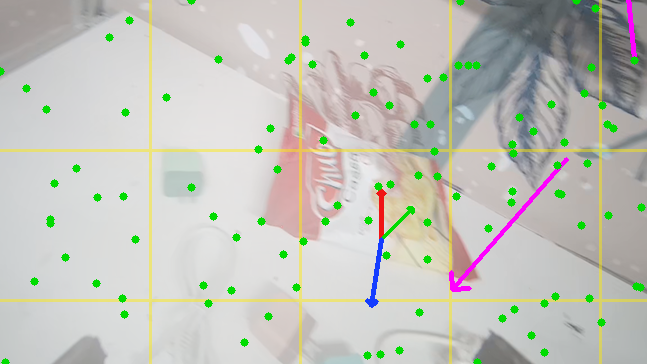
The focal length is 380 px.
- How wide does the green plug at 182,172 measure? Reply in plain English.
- Probably around 43mm.
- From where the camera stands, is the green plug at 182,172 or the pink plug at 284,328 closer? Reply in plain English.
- The pink plug sits closer.
